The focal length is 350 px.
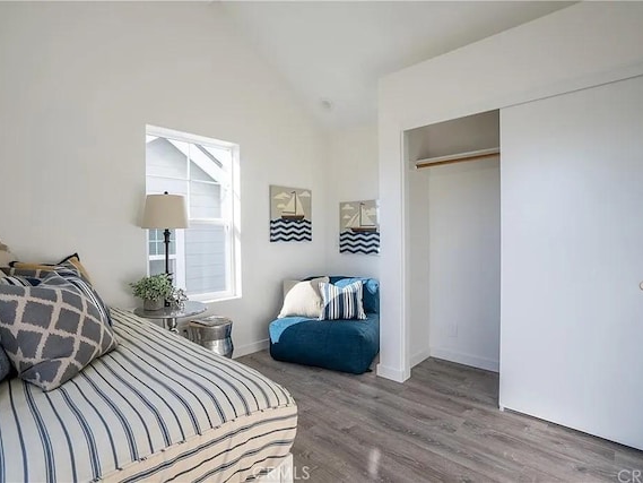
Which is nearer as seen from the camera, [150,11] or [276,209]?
[150,11]

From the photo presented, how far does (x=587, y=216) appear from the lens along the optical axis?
2.05 m

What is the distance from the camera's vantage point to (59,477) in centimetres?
73

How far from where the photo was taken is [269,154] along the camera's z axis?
365 cm

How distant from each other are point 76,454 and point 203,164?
2.89 m

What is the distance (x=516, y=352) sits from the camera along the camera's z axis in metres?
2.32

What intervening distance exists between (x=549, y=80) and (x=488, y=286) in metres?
1.65

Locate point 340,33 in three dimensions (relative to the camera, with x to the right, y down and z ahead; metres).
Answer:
(0.16, -1.72, 2.93)

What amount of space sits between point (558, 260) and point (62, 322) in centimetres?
250

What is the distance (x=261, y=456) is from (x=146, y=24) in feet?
10.1

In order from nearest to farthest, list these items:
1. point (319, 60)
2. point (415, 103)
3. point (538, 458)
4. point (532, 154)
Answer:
point (538, 458), point (532, 154), point (415, 103), point (319, 60)

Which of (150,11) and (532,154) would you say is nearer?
(532,154)

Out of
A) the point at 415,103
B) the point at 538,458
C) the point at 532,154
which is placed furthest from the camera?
the point at 415,103

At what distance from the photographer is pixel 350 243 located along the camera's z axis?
13.1ft

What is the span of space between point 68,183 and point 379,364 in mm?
2682

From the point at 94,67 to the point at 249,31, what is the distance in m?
1.44

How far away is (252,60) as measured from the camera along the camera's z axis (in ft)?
11.3

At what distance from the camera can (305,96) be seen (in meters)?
3.84

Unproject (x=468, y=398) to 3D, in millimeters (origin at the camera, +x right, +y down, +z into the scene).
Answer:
(1042, 1117, 2544)

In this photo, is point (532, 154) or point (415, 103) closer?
point (532, 154)

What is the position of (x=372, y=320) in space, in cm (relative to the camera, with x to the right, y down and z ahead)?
(46, 72, 322)

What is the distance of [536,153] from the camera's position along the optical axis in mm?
2215

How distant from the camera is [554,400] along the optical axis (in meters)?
2.19
